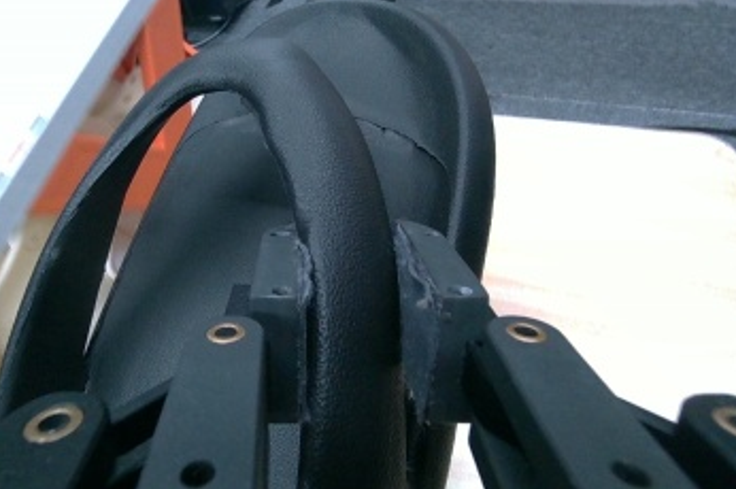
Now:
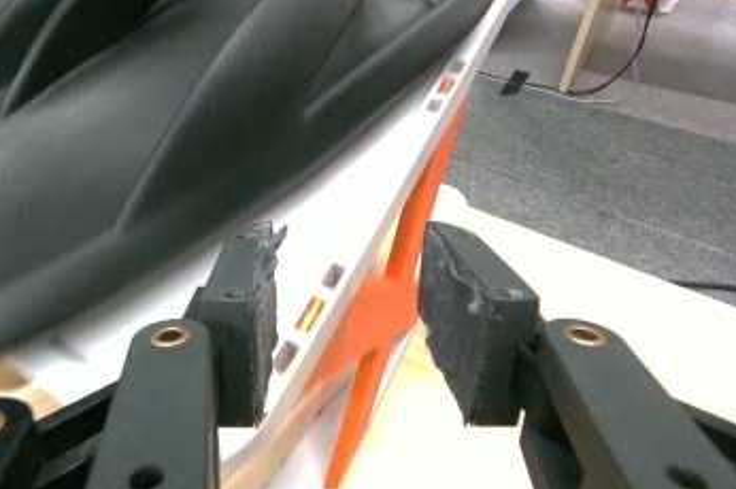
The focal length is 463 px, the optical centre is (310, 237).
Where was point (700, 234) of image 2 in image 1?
[574, 93]
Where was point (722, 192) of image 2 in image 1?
[586, 50]
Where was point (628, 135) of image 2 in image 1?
[499, 18]
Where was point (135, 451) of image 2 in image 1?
on the gripper
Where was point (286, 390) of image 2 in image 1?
out of view
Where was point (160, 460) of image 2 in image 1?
on the gripper
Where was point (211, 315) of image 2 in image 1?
on the gripper
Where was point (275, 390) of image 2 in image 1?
out of view
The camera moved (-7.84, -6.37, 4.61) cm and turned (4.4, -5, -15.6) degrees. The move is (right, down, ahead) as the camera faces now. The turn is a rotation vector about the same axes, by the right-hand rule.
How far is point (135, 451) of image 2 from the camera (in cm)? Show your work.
In image 1: it moves with the camera, so can't triangulate
Depth by eye ~ 4.9 cm
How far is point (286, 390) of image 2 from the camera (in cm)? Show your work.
In image 1: out of view, so can't triangulate
Depth by eye ~ 10.1 cm
